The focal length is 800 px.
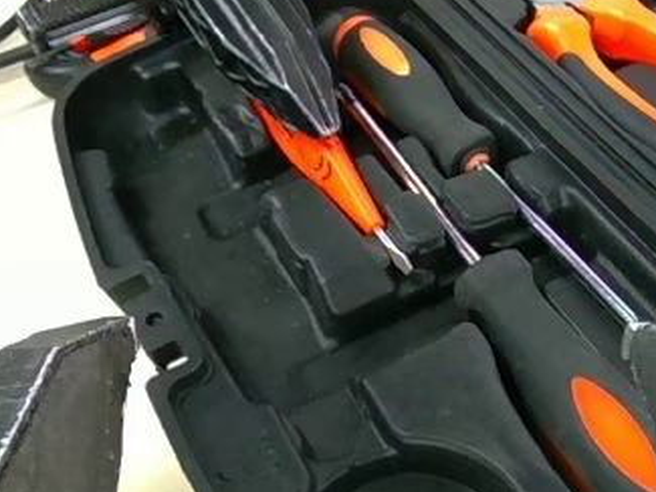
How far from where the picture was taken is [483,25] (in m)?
0.274

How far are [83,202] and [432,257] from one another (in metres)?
0.105

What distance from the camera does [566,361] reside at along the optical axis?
19.1cm

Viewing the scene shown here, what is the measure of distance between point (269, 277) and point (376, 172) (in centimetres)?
4.6

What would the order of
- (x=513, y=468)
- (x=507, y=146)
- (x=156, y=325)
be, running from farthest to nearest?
(x=507, y=146), (x=156, y=325), (x=513, y=468)

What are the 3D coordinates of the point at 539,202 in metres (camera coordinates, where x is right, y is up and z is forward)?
(0.060, 0.012, 0.229)

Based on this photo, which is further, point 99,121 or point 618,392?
point 99,121

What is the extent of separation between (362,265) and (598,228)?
6.6 centimetres

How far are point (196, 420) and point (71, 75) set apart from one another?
167 mm

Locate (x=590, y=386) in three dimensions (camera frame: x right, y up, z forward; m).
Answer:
(0.062, -0.033, 0.185)

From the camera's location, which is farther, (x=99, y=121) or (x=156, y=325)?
(x=99, y=121)

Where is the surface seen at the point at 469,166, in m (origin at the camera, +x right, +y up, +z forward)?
(0.043, 0.024, 0.245)

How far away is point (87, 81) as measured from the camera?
0.276m

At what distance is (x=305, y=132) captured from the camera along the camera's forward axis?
0.248 metres

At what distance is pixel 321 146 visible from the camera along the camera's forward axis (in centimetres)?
24.7

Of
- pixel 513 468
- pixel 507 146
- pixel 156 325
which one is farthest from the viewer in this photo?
pixel 507 146

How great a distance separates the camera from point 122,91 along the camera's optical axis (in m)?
0.284

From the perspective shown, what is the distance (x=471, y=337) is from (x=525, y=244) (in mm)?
44

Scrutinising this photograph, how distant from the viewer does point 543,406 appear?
186 millimetres

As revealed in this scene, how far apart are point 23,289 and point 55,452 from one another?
0.654ft

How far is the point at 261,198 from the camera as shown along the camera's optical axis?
0.852 ft

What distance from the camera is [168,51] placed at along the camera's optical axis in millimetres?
286

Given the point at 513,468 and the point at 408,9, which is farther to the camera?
the point at 408,9
